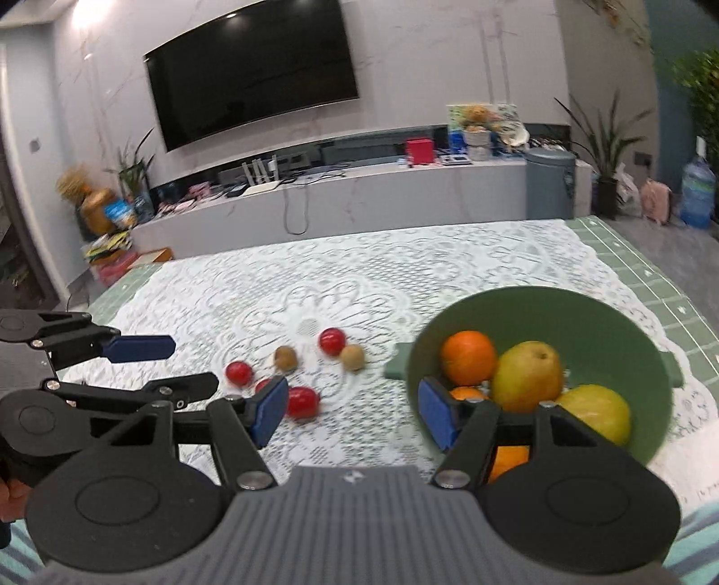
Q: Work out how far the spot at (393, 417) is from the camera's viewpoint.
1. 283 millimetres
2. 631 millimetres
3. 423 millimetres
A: 1. 283 millimetres
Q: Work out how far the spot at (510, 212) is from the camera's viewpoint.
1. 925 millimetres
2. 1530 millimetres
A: 2. 1530 millimetres
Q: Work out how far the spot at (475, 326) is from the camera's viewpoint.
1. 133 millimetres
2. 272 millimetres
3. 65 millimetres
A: 2. 272 millimetres
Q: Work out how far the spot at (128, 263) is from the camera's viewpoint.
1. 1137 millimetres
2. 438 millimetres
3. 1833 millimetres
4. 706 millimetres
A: 3. 1833 millimetres
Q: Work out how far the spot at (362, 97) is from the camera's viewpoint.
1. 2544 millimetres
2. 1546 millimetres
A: 2. 1546 millimetres
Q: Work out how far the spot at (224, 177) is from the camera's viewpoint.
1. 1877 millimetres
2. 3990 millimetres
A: 1. 1877 millimetres
